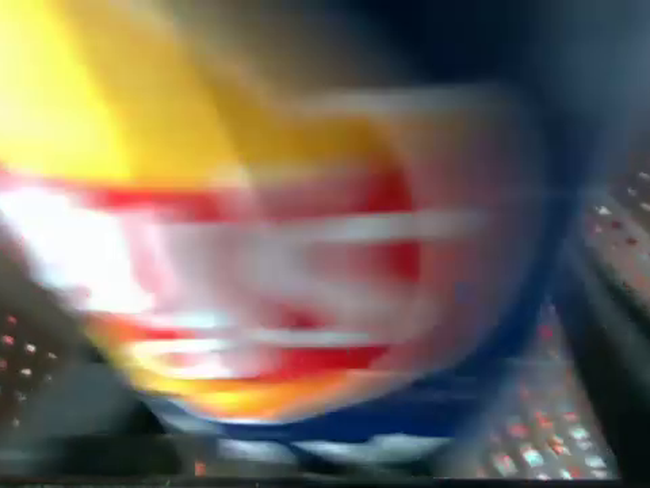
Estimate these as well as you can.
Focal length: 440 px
the surface at (615, 189) camera distance: 24.2 centimetres
straight-line distance the surface at (615, 174) to the surface at (615, 189): 0.8 centimetres
depth at the surface at (618, 210): 23.8 centimetres
